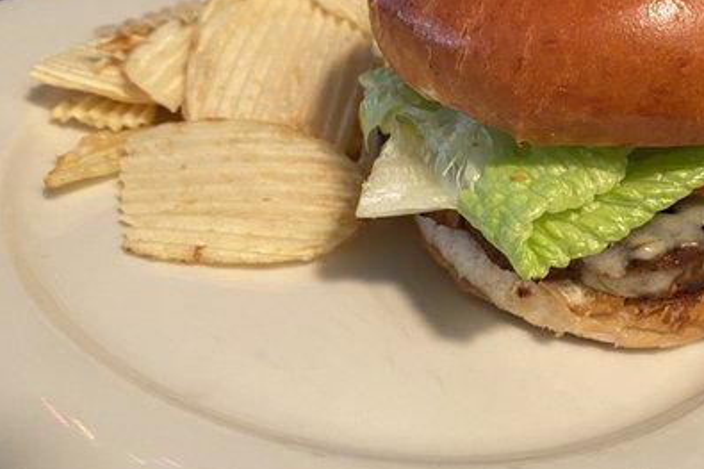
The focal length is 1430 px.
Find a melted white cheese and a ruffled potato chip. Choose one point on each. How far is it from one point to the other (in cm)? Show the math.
Melted white cheese: at (701, 234), depth ≈ 33.9 cm
Ruffled potato chip: at (234, 193), depth ≈ 36.8 cm
Gap in the image plane ≈ 11.6 cm
Depth gap = 36.8 - 33.9 = 2.9 cm
Distance = sqrt(gap in the image plane^2 + depth gap^2) = sqrt(11.6^2 + 2.9^2) = 12.0 cm
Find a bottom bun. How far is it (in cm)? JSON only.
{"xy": [603, 305], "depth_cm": 33.8}
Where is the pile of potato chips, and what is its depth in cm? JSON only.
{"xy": [225, 116], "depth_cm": 39.9}
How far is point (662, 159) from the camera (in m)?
0.332
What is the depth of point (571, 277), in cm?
34.1
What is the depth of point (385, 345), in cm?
34.0
